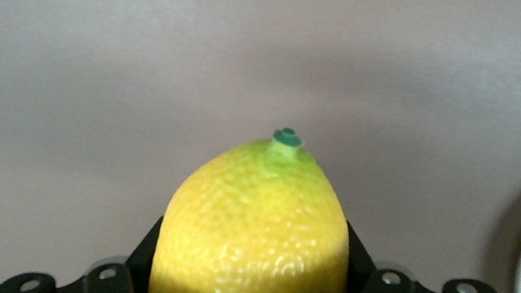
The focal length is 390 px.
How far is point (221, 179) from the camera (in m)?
0.112
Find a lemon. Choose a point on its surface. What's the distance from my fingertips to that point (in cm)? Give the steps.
Where the fingertips would meet: pixel (255, 246), depth ≈ 16.4 cm
Lemon: pixel (250, 263), depth ≈ 9.7 cm
Forward = object depth − fingertip depth = 9.7 − 16.4 = -6.7 cm
Right of the fingertips ≈ 0.3 cm
Down from the fingertips ≈ -2.1 cm
Straight-line distance = √(forward² + right² + down²) = √((-6.7)² + 0.3² + (-2.1)²) = 7.0 cm
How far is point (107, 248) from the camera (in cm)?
30.0
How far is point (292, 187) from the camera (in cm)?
10.8
